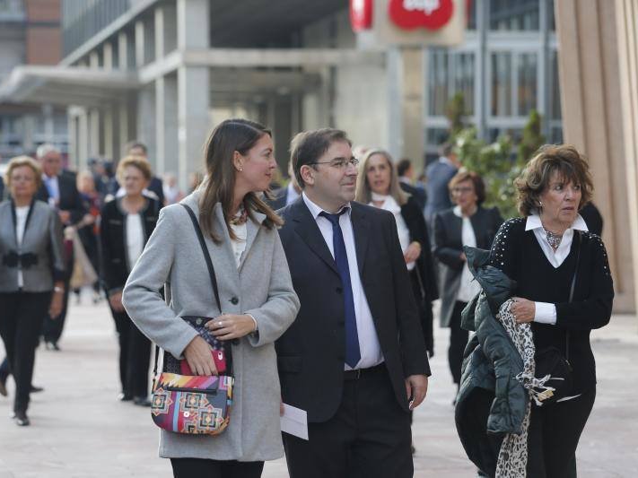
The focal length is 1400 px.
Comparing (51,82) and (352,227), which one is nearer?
(352,227)

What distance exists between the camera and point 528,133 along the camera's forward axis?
2151 centimetres

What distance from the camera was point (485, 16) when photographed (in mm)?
25257

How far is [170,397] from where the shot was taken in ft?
16.0

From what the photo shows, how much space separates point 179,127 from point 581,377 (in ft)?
126

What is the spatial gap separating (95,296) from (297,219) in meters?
18.8

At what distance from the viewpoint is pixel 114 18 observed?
54.1 m

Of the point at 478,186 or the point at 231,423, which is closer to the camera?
the point at 231,423

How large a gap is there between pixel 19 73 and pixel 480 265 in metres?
42.3

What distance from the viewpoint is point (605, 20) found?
1747cm

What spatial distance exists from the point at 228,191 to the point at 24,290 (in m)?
5.75

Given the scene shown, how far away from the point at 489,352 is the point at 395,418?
462 mm

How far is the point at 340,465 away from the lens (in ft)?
17.9

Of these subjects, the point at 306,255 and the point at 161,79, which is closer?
the point at 306,255

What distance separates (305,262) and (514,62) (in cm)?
3936

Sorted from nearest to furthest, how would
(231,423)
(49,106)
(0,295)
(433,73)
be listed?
(231,423), (0,295), (433,73), (49,106)

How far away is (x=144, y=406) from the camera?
11285 millimetres

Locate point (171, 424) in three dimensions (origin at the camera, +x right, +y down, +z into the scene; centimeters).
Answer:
(-51, 65, 486)

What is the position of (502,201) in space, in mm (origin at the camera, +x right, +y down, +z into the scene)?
(2542, -521, 19321)

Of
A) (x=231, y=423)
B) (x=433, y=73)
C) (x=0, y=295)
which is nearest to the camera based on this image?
(x=231, y=423)

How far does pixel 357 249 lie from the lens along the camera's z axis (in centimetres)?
552

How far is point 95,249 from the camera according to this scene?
1952 centimetres

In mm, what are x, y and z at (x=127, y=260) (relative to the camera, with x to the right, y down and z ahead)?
(-1567, 177, 11473)
